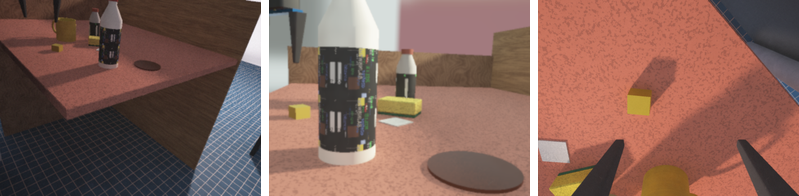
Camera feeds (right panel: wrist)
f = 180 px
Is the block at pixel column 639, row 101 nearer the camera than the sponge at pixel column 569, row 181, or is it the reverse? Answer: the block
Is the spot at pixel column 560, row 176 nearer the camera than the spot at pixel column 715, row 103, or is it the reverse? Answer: the spot at pixel column 715, row 103
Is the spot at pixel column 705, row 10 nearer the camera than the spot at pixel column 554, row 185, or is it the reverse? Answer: the spot at pixel column 705, row 10
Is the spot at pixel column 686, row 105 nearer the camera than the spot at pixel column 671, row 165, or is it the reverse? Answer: the spot at pixel column 686, row 105
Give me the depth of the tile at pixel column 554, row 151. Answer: I'd estimate 311 millimeters.
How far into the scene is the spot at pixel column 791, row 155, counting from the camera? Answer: About 320 millimeters from the camera.
